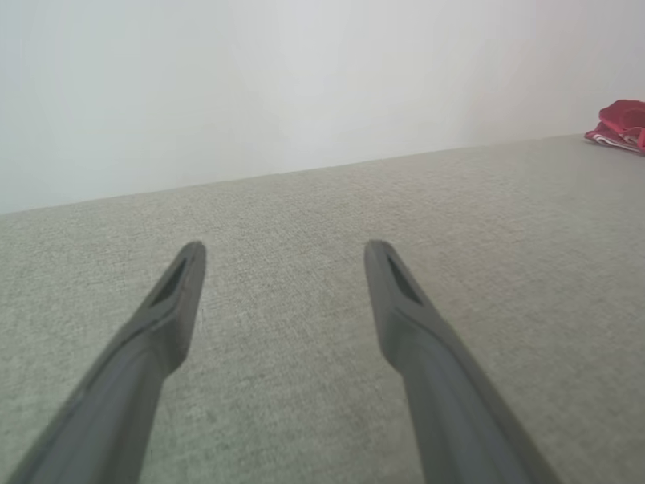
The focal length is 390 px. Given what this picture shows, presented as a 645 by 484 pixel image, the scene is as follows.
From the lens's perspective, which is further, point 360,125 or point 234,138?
point 360,125

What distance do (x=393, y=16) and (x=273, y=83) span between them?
18.1 cm

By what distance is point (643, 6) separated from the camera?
0.735m

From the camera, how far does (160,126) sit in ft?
1.390

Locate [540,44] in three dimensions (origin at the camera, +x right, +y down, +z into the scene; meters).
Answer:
(0.350, -0.319, 0.658)

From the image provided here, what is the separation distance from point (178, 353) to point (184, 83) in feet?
1.330

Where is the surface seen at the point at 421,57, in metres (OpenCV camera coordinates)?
(0.137, -0.257, 0.557)

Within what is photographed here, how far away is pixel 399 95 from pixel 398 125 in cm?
4.3

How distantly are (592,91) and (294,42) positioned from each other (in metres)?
0.637

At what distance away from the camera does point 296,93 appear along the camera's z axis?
0.489 meters

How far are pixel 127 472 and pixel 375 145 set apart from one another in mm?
570

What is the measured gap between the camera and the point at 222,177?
49.1cm

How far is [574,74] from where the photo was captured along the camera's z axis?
0.733m

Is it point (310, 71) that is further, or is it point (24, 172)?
point (310, 71)

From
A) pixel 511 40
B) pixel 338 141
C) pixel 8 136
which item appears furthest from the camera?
pixel 511 40

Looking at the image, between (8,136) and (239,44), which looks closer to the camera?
(8,136)

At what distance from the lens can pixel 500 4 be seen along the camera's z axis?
579 millimetres

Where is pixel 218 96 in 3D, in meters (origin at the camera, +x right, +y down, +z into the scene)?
(-0.120, -0.169, 0.442)

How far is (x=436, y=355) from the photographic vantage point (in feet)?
0.245

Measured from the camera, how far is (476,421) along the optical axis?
0.208 feet

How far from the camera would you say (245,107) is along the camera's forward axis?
0.463m

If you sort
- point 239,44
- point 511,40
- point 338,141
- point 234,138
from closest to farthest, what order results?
1. point 239,44
2. point 234,138
3. point 338,141
4. point 511,40

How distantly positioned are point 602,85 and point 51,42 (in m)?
0.912
